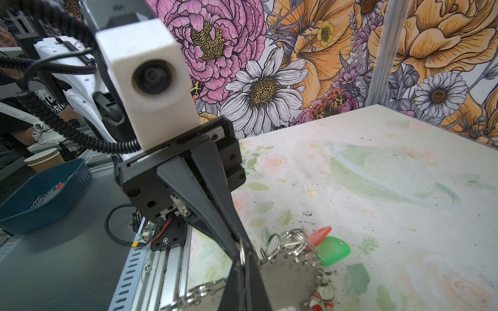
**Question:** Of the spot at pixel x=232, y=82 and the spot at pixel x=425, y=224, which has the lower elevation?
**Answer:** the spot at pixel x=425, y=224

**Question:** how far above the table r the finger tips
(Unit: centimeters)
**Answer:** 21 centimetres

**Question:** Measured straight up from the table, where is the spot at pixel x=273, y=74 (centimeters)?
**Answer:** 17 centimetres

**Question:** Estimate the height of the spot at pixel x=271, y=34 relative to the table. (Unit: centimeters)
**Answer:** 28 centimetres

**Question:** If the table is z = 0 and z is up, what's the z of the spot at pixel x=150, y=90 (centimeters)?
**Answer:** 29 centimetres

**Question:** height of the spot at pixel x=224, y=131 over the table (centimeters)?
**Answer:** 24 centimetres

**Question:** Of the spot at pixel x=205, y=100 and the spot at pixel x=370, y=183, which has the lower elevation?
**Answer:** the spot at pixel x=370, y=183

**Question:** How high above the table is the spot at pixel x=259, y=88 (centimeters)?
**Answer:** 14 centimetres

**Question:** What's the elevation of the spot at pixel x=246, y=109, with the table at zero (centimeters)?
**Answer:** 8 centimetres

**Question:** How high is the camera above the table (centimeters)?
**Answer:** 30 centimetres

